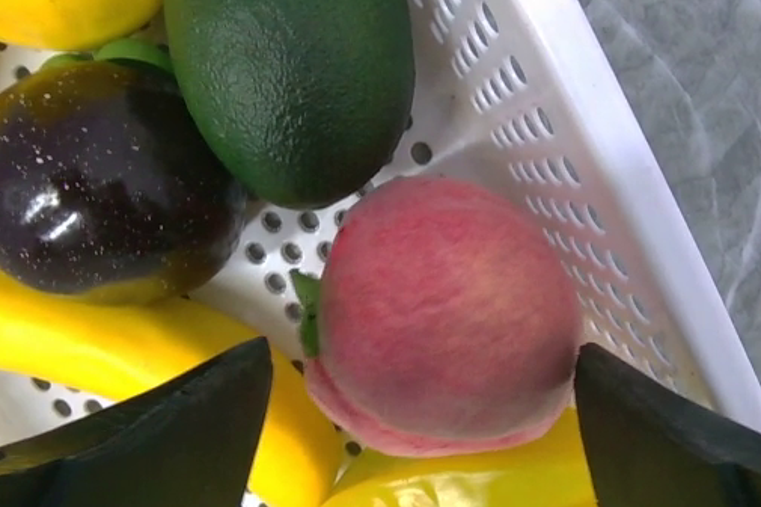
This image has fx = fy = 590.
Along where the gripper points, the separation between its tips and the basket at (523, 113) is 3 centimetres.
The separation between the fingertips and the banana at (115, 353) measures 9 centimetres.
To reach the basket at (523, 113), the hand has to go right.
